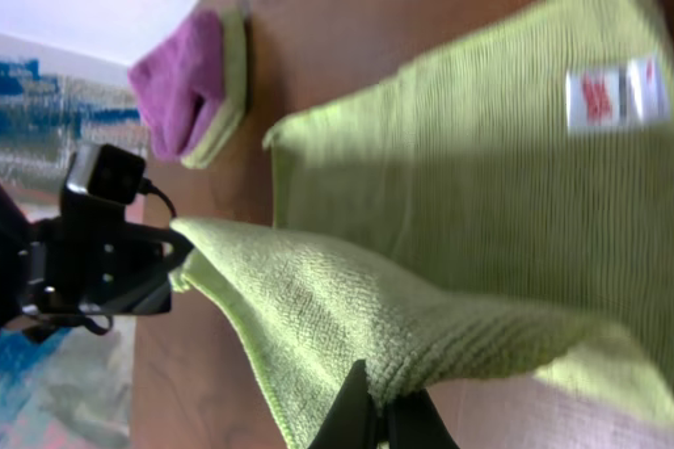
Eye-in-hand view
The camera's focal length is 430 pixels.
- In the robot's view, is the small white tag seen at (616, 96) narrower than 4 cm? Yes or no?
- yes
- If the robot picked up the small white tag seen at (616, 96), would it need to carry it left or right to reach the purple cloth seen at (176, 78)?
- left
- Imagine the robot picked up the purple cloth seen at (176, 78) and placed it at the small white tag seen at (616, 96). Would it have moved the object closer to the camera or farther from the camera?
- closer
